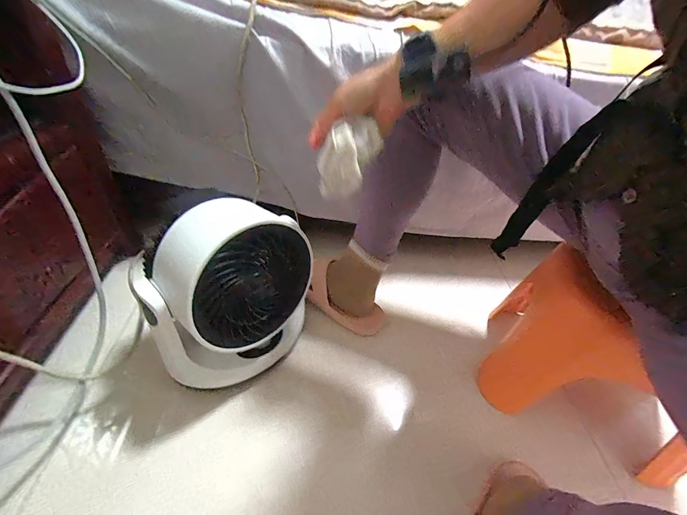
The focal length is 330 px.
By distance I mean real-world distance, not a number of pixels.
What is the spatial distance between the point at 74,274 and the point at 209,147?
0.345 m

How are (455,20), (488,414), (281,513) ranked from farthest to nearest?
1. (488,414)
2. (281,513)
3. (455,20)

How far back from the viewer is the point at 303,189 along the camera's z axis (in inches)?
28.01

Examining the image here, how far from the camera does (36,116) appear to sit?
54.5 cm

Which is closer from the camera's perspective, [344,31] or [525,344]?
[525,344]

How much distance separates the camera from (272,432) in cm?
49.9

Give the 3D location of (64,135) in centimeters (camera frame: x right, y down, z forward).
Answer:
(-49.9, -21.9, 58.2)

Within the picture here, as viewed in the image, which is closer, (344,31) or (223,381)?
(223,381)

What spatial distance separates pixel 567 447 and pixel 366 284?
0.553 meters

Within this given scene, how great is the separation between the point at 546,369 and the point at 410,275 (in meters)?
0.383

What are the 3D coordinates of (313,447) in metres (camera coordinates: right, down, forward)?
(-0.046, 0.292, 0.501)

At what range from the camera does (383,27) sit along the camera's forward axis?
571 millimetres

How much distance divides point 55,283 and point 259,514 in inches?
18.25

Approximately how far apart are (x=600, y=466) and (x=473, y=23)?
0.811 meters

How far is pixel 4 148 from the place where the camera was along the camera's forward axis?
0.427m

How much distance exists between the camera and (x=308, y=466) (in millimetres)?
484

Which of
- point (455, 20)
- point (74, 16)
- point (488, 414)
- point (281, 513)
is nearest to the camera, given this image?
point (455, 20)

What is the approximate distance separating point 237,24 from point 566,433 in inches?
40.55

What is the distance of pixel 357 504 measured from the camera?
0.472 m

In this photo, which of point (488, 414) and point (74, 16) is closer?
point (74, 16)

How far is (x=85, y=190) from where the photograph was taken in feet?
2.156

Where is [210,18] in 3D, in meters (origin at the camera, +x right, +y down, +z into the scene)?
(-0.220, -0.394, 0.535)

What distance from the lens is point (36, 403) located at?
48.3 cm
